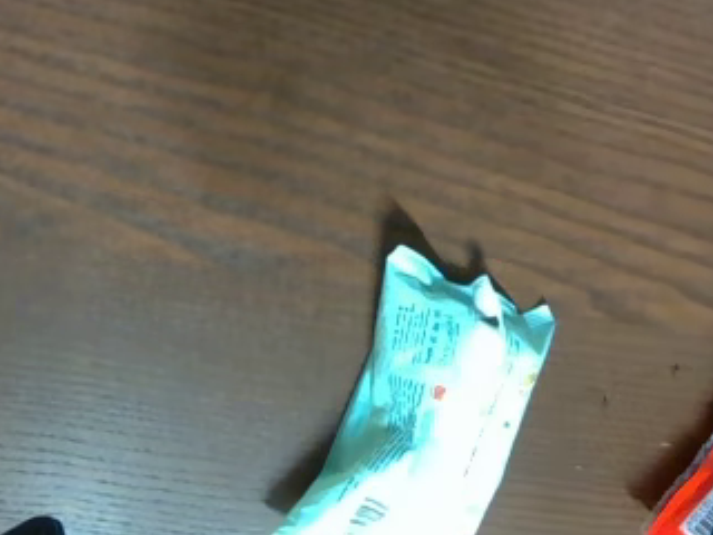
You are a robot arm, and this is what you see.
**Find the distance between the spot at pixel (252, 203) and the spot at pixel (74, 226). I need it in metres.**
0.067 metres

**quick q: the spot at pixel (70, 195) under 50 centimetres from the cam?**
yes

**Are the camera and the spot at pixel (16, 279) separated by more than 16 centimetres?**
yes

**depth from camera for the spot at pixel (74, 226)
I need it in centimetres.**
27.7 centimetres

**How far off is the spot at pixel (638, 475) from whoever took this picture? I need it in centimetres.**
32.2 centimetres

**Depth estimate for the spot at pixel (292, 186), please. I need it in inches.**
11.5 inches

